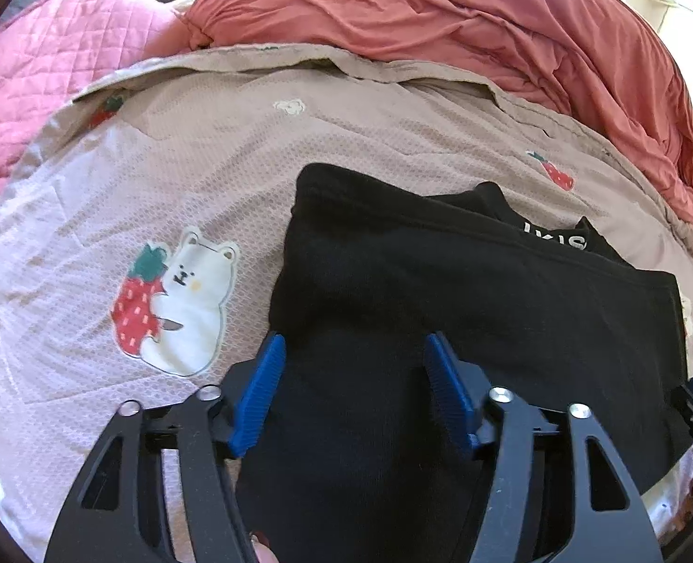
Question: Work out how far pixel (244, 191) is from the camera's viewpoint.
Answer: approximately 7.4in

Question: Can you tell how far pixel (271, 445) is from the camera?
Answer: approximately 3.9in

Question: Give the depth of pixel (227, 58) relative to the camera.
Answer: approximately 10.0in

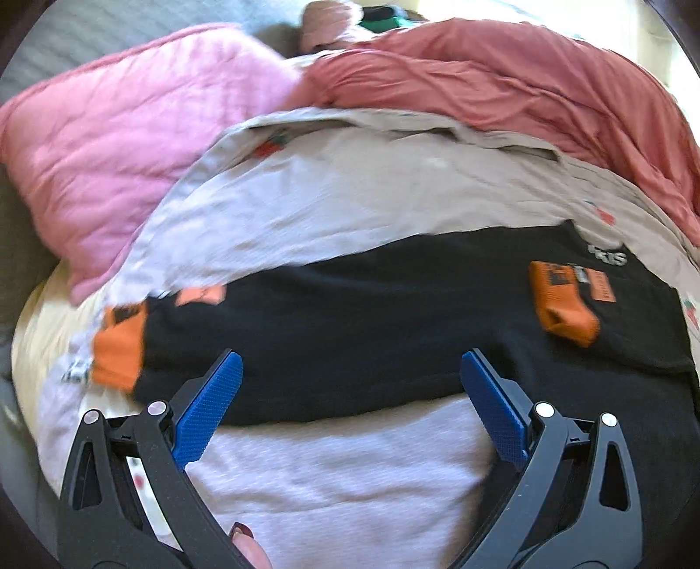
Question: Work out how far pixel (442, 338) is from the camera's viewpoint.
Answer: approximately 7.0in

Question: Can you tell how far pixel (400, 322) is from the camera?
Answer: approximately 7.5in

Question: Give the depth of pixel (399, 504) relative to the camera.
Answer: approximately 4.4in

